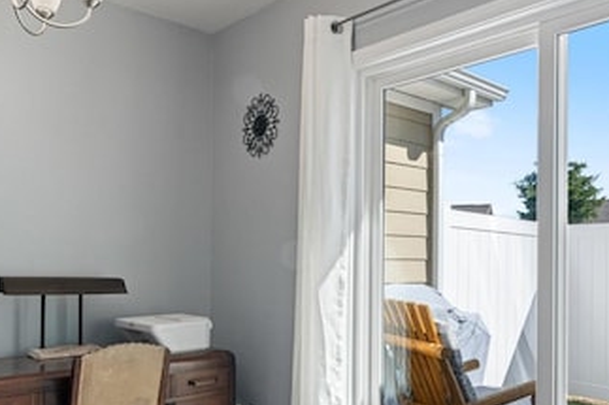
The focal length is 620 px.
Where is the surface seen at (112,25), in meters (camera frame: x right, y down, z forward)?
(-0.98, -0.91, 3.56)

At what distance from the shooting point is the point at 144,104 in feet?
11.9

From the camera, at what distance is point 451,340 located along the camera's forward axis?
250cm

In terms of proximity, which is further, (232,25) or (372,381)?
(232,25)

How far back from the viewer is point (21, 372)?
261 centimetres

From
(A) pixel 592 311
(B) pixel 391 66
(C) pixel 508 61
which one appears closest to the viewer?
(A) pixel 592 311

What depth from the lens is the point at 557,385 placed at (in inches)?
78.8

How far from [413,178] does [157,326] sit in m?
1.41

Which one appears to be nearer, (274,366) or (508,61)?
(508,61)

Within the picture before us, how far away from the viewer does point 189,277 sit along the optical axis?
3.71 meters

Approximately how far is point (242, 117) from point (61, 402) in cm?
176

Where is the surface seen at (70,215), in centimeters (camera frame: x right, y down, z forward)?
(-116, 8, 336)

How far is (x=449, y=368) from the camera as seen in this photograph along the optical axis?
2.48 meters

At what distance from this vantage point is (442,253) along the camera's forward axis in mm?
2584

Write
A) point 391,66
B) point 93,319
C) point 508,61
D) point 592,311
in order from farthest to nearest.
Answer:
point 93,319 > point 391,66 > point 508,61 > point 592,311

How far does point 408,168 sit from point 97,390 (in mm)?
1603

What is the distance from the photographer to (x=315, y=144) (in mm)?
2867

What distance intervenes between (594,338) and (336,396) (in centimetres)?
119

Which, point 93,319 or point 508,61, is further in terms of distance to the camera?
point 93,319

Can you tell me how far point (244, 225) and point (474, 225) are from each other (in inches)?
58.9

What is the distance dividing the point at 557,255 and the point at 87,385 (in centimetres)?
190

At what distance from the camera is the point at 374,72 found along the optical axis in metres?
2.87

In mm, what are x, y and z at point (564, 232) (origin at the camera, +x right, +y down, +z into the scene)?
(904, 102, 2052)
